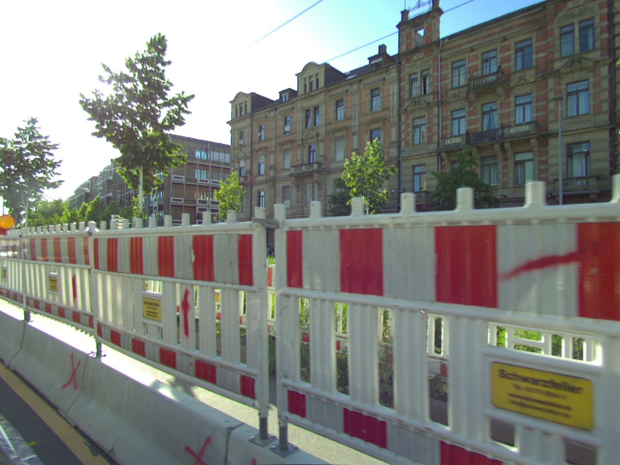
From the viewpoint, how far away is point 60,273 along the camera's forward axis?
1051cm

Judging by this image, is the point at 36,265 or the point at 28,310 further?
the point at 28,310

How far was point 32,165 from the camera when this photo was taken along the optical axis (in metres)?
15.5

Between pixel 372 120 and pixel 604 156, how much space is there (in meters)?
28.1

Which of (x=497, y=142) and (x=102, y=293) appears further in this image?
(x=497, y=142)

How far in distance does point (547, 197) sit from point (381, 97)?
1103 inches

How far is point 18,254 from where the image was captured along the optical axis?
208 inches

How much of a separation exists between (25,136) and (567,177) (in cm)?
2829

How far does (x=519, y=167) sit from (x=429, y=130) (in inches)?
1171

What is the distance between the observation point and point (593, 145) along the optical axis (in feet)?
77.6

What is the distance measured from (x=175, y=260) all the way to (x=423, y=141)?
87.0 ft

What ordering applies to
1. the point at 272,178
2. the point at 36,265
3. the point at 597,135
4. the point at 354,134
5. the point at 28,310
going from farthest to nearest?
the point at 272,178, the point at 597,135, the point at 28,310, the point at 36,265, the point at 354,134

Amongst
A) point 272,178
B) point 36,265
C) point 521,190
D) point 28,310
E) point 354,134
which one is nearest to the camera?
point 354,134

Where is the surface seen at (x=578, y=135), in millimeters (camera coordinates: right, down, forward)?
(16553, -5831, 24081)

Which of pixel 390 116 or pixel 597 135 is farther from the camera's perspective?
pixel 597 135

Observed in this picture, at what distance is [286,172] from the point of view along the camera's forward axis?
41.3 metres

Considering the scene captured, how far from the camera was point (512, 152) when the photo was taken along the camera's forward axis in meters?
26.7

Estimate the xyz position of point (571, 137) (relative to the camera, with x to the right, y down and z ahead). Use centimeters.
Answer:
(1632, -576, 2436)

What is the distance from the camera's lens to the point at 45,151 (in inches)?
616

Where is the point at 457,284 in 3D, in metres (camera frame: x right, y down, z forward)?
(1.27, 0.43, 3.35)

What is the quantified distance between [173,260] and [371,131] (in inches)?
1040

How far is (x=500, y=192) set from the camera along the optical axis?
89.1 feet

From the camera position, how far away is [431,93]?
52.1 inches
